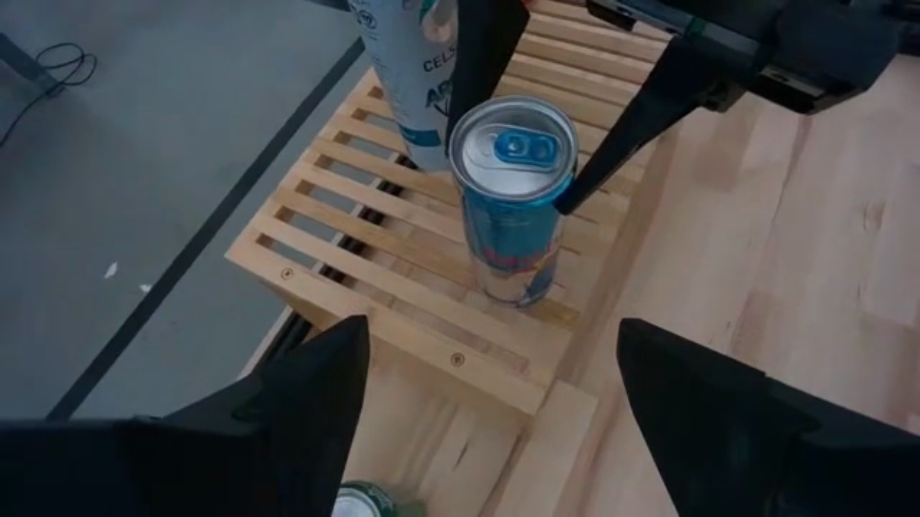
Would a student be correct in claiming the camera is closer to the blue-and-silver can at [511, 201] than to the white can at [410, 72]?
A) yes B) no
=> A)
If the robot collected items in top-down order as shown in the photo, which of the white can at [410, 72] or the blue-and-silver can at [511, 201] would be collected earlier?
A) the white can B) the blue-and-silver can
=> A)
